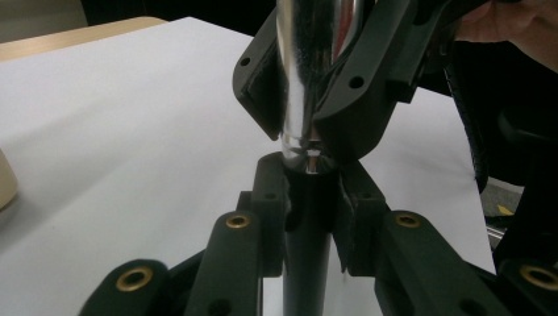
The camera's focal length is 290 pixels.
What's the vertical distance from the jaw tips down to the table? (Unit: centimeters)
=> ~8.6 centimeters
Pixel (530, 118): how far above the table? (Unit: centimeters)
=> ~4.3 centimeters
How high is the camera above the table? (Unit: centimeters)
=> ~16.1 centimeters
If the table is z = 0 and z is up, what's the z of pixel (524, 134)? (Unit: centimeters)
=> ~3.6 centimeters
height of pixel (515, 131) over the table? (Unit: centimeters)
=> ~3.4 centimeters
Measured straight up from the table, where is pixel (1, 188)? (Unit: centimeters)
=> ~1.9 centimeters
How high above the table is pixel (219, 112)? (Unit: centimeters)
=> ~0.0 centimeters
